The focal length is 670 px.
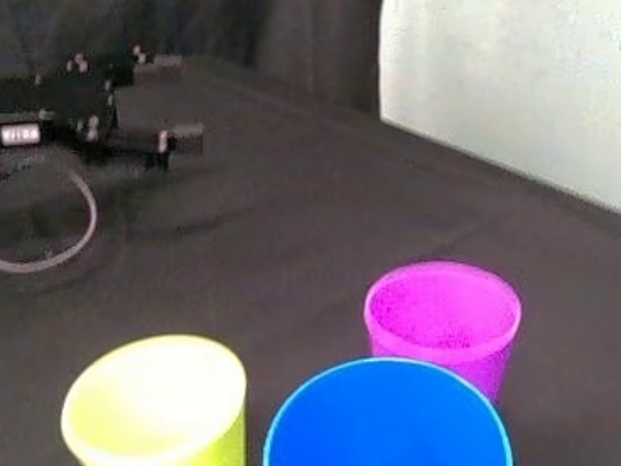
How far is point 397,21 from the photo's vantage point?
1.020m

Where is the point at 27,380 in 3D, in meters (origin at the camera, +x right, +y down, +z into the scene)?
(-0.157, 0.083, 0.370)

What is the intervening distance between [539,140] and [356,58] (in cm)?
27.1

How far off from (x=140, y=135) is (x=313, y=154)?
227 mm

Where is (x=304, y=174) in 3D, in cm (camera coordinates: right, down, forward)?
(-0.4, -5.0, 58.8)

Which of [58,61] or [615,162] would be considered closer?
[615,162]

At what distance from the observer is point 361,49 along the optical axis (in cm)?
93.0

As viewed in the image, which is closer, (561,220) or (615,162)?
(561,220)

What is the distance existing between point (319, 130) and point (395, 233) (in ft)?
0.728

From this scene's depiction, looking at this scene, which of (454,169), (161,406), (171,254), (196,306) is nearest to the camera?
(161,406)

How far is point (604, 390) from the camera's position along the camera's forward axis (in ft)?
1.096

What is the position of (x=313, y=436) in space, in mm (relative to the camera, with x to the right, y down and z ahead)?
(1, 54, 174)

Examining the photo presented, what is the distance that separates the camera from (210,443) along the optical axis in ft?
0.701

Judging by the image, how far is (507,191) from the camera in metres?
0.541

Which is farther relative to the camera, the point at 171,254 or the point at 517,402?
the point at 171,254

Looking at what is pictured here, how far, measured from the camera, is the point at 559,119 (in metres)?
0.836

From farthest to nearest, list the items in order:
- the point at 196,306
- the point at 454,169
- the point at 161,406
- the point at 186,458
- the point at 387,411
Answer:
the point at 454,169, the point at 196,306, the point at 161,406, the point at 186,458, the point at 387,411

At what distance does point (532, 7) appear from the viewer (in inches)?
32.38

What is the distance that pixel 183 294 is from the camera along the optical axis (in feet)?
1.435

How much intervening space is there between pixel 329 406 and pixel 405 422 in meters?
0.022

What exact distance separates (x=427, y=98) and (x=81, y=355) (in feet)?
2.477

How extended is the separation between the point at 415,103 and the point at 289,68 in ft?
0.661

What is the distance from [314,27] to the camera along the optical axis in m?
0.973
